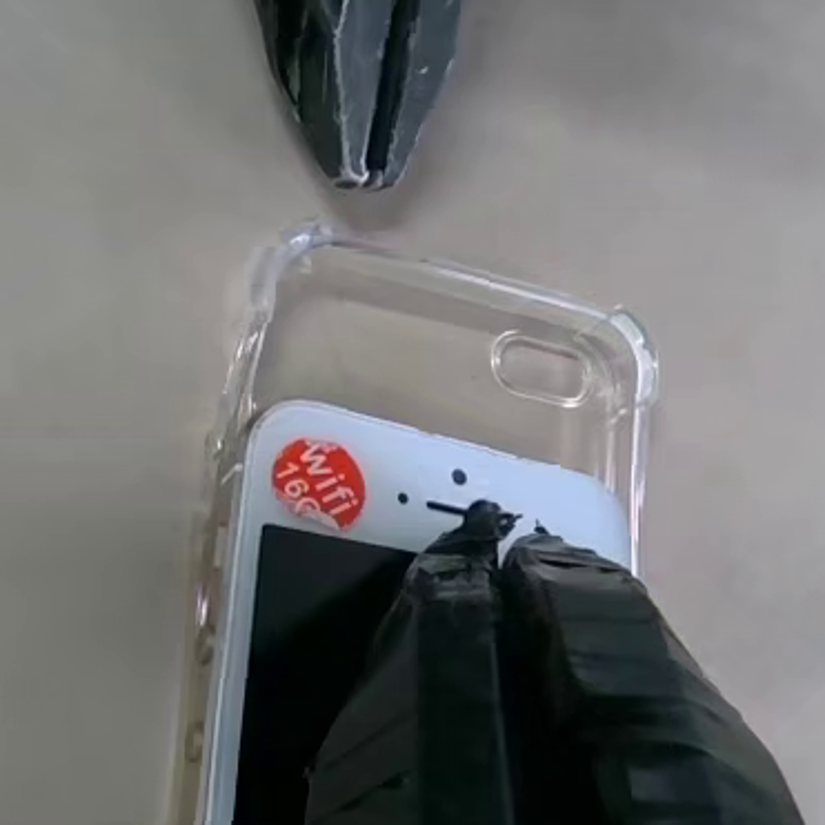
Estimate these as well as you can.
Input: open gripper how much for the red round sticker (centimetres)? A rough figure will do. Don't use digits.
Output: one centimetre
